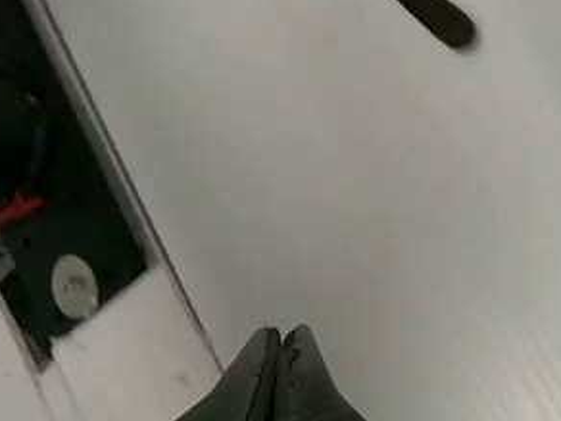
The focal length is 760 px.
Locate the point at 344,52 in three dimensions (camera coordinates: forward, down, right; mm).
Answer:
(284, -58, 24)

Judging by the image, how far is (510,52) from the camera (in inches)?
9.80

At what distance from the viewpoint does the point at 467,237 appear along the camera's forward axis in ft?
0.850

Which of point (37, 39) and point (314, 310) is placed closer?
point (314, 310)

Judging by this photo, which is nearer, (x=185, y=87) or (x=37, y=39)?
(x=185, y=87)

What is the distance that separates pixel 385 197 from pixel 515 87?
6.0 centimetres

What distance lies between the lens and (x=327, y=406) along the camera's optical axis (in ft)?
0.328

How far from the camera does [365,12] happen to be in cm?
27.9

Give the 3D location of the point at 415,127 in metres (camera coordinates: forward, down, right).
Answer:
(0.269, -0.029, 0.048)

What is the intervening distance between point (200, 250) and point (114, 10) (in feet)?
0.386

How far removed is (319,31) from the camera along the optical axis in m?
0.290

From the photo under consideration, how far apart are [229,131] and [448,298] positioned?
11.4 centimetres

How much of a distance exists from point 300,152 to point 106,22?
12.2 centimetres

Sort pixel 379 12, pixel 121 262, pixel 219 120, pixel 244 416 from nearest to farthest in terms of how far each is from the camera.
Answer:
pixel 244 416, pixel 379 12, pixel 219 120, pixel 121 262

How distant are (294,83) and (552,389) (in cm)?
14.6

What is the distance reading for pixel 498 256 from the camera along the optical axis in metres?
0.253

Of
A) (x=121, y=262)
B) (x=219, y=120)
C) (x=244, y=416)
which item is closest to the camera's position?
(x=244, y=416)

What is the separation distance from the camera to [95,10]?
358 millimetres

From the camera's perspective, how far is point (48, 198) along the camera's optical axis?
37.1 cm

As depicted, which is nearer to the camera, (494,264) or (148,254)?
(494,264)

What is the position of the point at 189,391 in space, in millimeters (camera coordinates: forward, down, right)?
(331, 79, -40)

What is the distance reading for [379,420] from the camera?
0.921ft

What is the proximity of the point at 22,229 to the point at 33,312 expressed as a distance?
0.141 feet
